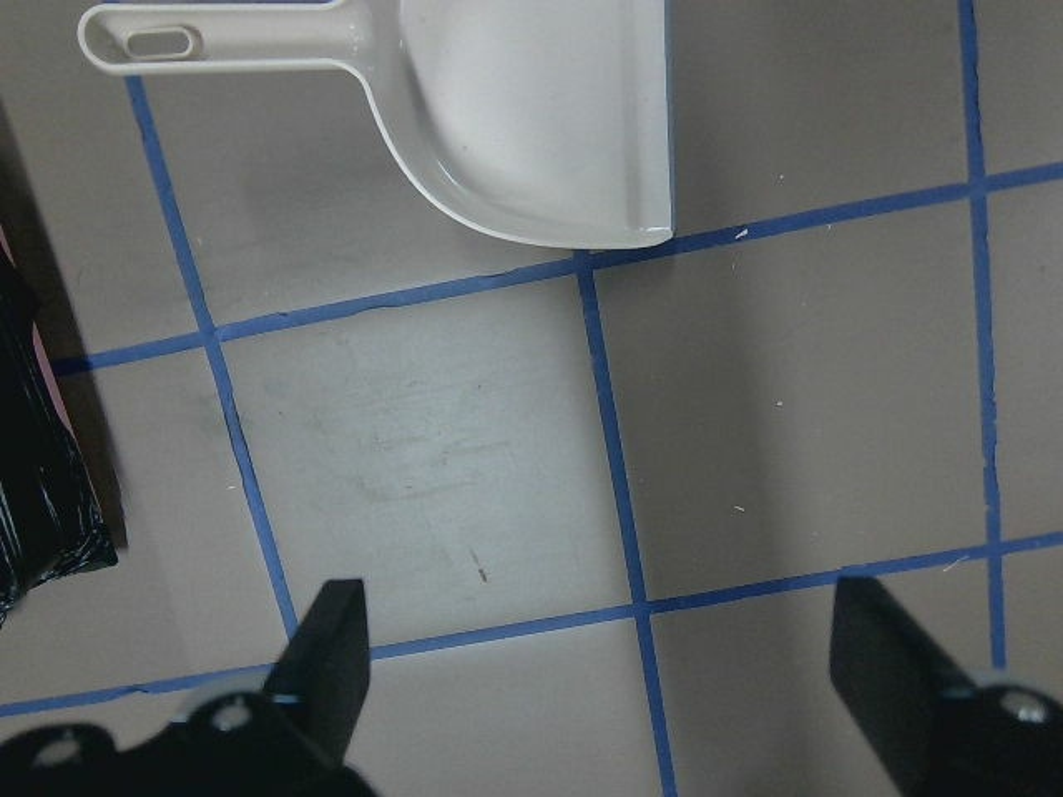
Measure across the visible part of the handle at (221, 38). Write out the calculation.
True span: about 13.7 cm
Edges: (78, 40), (372, 36)
Span in the image = sqrt((372 - 78)^2 + (40 - 36)^2) = 294 px
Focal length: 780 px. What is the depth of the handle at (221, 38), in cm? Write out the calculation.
Depth = focal length * true span / span in the image = 780 * 13.7 / 294 = 36.3 cm
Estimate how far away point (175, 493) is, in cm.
51.0
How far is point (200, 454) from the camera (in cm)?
50.3
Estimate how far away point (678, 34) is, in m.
0.44
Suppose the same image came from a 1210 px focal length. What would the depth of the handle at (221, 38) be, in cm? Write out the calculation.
Depth = focal length * true span / span in the image = 1210 * 13.7 / 294 = 56.4 cm
